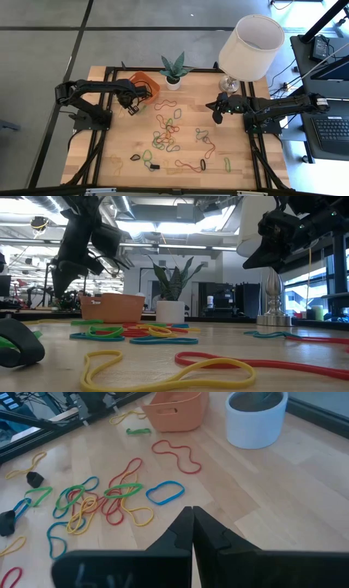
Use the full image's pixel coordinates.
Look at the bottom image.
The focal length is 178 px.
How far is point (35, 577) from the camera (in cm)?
27.7
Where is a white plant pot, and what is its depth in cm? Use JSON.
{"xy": [254, 416], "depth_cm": 28.2}
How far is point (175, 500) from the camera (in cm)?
30.1
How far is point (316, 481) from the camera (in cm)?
25.8
